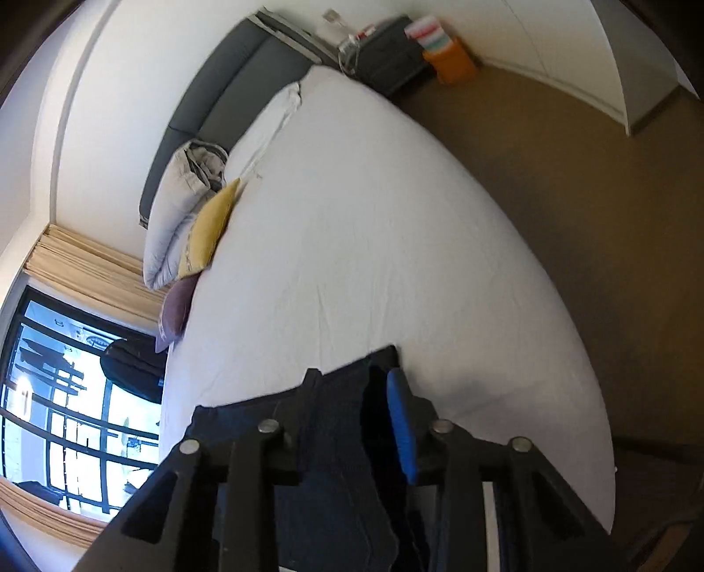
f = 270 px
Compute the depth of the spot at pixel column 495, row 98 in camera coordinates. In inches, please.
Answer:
30.2 inches
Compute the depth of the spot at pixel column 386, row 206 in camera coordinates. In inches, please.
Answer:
10.1 inches
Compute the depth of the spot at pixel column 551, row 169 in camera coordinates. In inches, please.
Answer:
22.1 inches
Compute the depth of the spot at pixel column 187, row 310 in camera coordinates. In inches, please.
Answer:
39.4 inches
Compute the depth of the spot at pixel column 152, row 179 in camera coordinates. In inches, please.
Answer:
55.9 inches
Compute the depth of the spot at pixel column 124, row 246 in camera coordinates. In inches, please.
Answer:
73.4 inches
